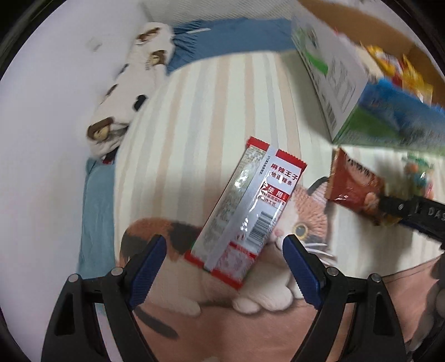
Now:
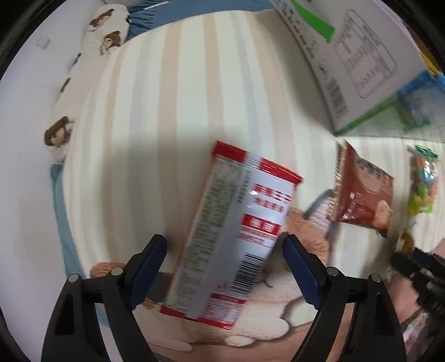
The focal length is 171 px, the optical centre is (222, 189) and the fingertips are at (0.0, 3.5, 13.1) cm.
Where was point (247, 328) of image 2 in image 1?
[254, 291]
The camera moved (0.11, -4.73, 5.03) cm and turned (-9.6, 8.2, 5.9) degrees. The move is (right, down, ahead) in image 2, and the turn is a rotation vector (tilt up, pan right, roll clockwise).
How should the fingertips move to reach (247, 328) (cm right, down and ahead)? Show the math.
In image 1: (254, 291)
Lens distortion: too large to triangulate
Depth ≈ 10.5 cm
Right of the camera ≈ 2.0 cm
Down from the camera ≈ 11.5 cm
From the fingertips = (right, down, depth) - fingertips = (2.0, 11.5, 10.5) - (0.0, 3.5, 13.1) = (2.0, 8.0, -2.6) cm
Would the fingertips close on that exact spot? no
